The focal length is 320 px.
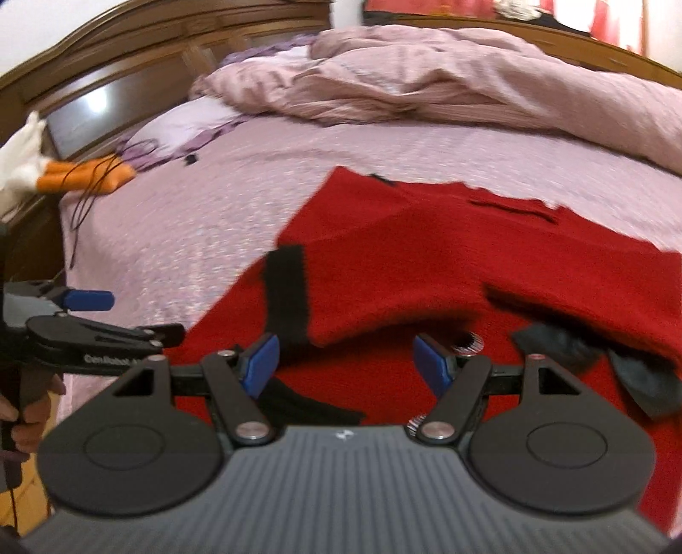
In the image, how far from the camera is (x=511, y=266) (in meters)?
0.244

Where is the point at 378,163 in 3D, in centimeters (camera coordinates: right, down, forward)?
(5.0, -16.0, 48.4)

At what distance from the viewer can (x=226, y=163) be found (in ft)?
1.898

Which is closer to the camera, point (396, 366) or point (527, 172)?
point (396, 366)

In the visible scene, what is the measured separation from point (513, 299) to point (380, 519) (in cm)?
22.6

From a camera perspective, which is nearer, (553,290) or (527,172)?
(553,290)

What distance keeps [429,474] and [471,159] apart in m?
0.510

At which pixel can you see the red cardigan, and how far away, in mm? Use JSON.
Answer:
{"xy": [448, 264], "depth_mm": 221}

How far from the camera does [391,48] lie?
66.1 cm

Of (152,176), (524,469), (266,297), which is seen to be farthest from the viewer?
(152,176)

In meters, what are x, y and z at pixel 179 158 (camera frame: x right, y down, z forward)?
(-0.403, -0.253, 0.658)

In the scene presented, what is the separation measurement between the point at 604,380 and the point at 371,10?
2726 mm

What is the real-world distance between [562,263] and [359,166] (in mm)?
335

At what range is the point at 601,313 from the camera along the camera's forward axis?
0.188 meters

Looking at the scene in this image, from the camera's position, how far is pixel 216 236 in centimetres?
37.7

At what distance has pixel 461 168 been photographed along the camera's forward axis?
1.467 ft

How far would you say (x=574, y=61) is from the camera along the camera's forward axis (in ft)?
4.474

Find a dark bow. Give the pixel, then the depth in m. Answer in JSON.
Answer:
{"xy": [597, 354], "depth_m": 0.180}

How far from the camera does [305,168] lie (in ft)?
1.652
